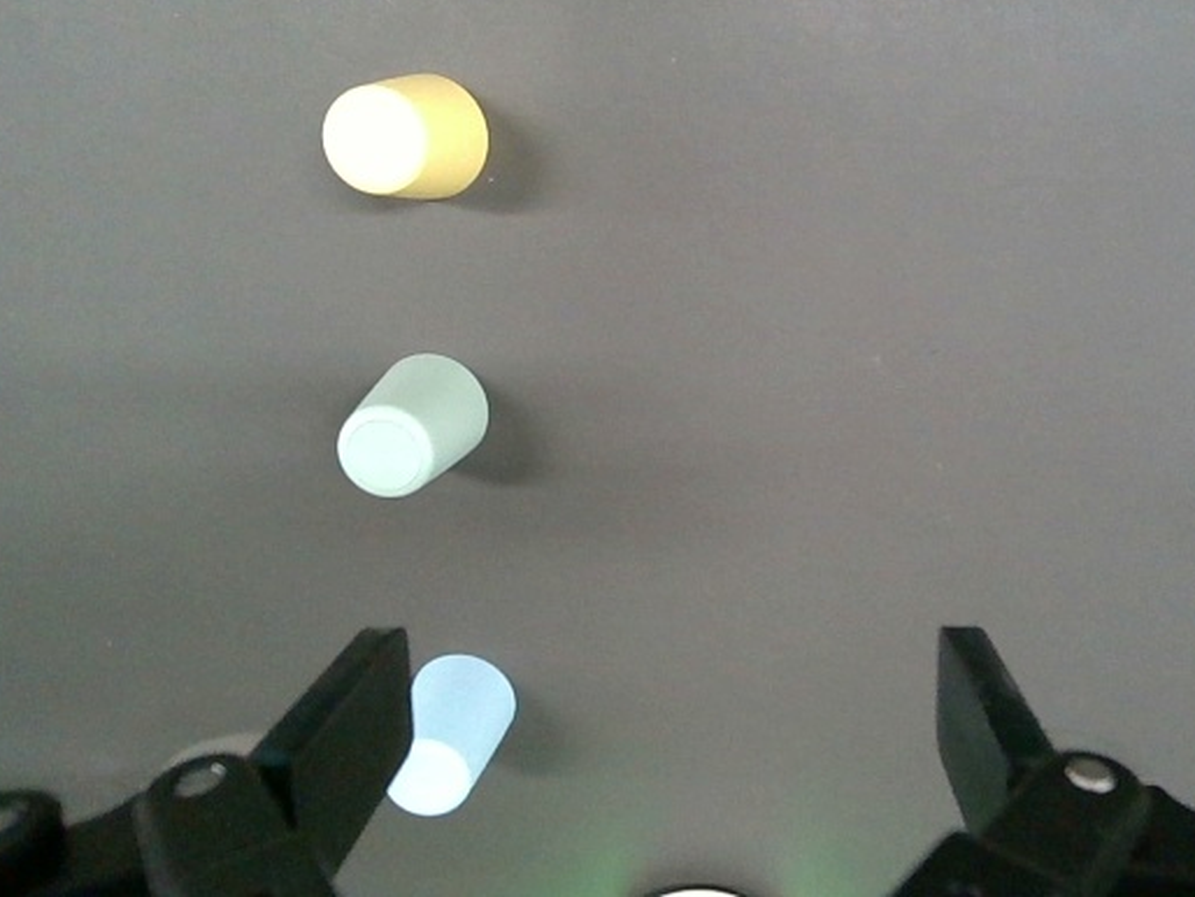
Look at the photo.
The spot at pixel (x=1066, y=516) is zero inches above the table.
